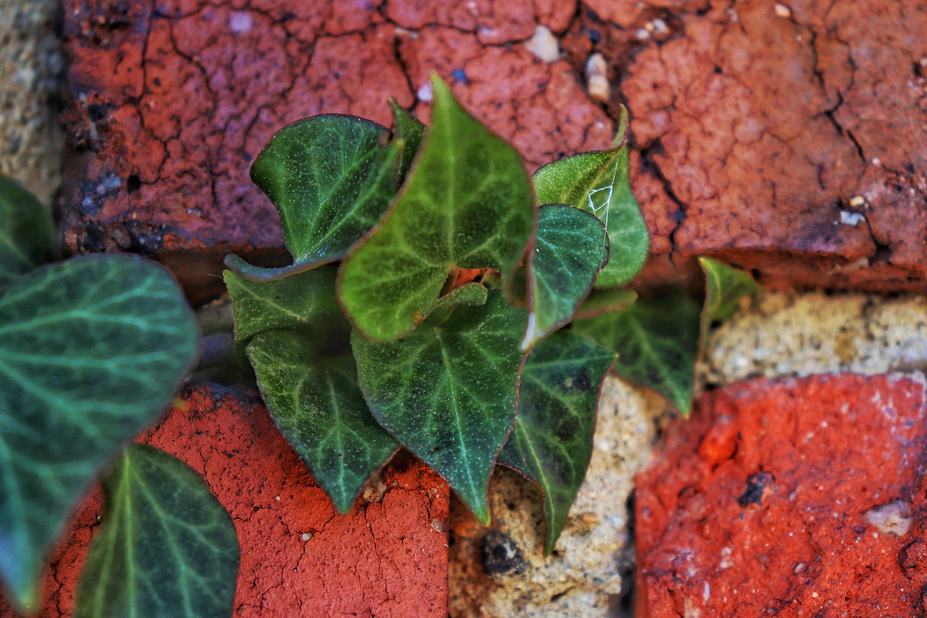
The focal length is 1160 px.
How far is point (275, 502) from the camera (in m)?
0.162
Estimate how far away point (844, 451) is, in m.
0.178
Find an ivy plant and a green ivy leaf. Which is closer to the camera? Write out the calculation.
Ivy plant: at (439, 332), depth ~ 16.4 cm
Green ivy leaf: at (440, 224), depth ~ 14.4 cm
Comparison: 14.4 < 16.4
Closer: green ivy leaf
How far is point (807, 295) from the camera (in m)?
0.198
